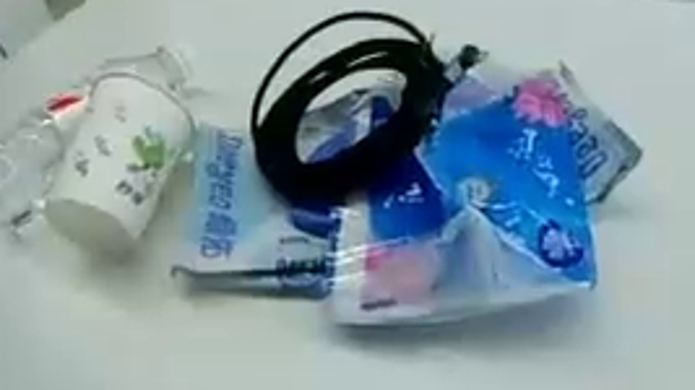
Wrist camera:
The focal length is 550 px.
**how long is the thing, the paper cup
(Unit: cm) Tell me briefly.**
9.5 cm or so.

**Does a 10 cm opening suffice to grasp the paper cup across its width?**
yes

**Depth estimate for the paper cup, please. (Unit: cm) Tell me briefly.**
About 27.6 cm.

